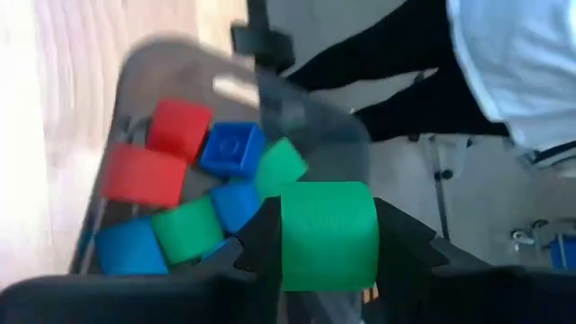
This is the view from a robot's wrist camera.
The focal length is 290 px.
> what is distance of the green block at x=186, y=228 to the camera
about 17.2 centimetres
> the depth at the small blue square block at x=235, y=145?
about 18.0 centimetres
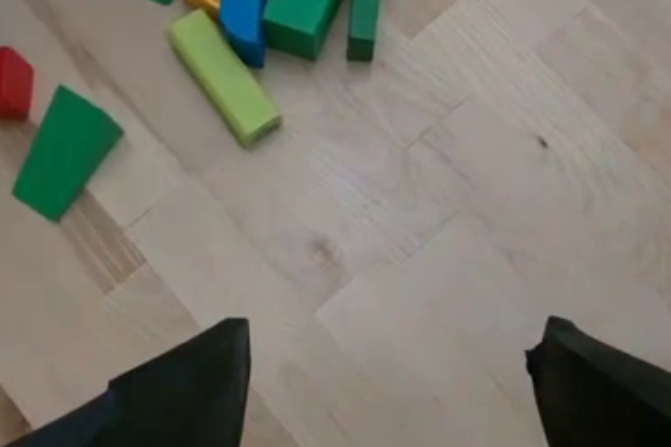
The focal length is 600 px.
> what is distance of the green block at x=77, y=132 to the camera
about 30.4 centimetres
